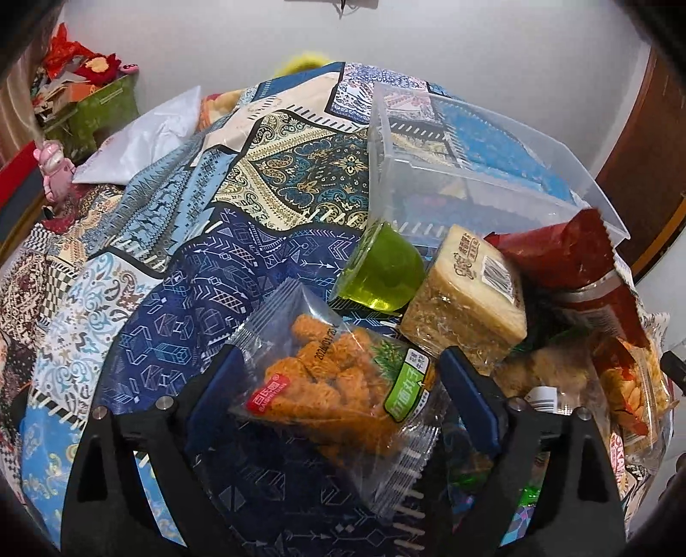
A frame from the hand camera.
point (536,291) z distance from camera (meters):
0.12
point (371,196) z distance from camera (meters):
0.20
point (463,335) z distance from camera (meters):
0.11
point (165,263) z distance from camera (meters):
0.19
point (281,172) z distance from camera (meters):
0.25
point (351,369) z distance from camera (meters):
0.11
